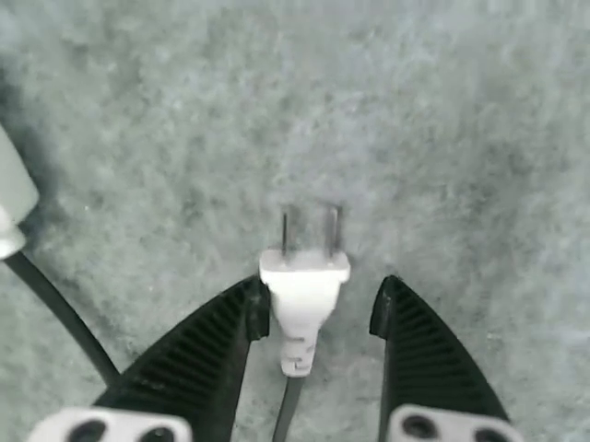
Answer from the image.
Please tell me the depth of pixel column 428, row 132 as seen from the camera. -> 12.0 centimetres
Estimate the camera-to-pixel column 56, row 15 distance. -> 9.9 centimetres
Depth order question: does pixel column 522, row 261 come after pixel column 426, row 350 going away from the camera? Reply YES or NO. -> YES
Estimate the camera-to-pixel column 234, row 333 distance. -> 10.3 centimetres
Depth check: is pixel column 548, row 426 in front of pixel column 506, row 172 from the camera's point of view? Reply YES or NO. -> NO
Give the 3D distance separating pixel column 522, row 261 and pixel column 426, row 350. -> 6.8 centimetres
